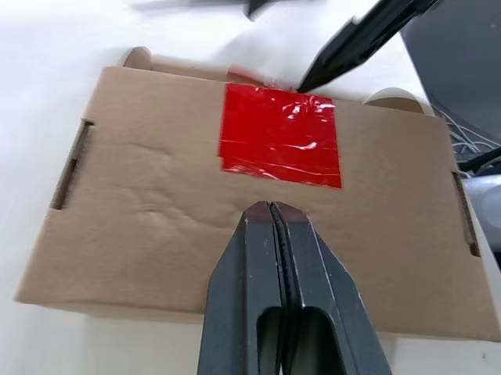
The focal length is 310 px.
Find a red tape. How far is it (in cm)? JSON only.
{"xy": [280, 135], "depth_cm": 11.4}
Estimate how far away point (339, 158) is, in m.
0.113
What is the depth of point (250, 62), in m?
0.205
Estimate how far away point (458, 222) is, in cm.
11.0
